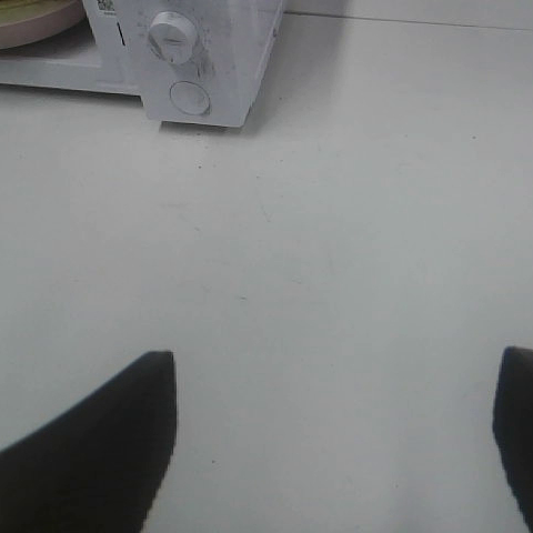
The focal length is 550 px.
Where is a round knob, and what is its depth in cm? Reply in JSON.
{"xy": [172, 37], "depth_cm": 43.8}
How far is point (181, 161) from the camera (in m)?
0.52
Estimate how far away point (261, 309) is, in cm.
41.6
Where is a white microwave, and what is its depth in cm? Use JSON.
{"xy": [231, 67], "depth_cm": 47.3}
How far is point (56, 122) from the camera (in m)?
0.55
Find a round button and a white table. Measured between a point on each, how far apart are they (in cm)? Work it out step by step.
Round button: at (189, 99), depth ≈ 50.3 cm
White table: at (403, 222), depth ≈ 47.6 cm
Difference in the image plane ≈ 22.1 cm
Depth difference = 50.3 − 47.6 = 2.7 cm
Total distance = √(difference in the image plane² + depth difference²) = √(22.1² + 2.7²) = 22.3 cm
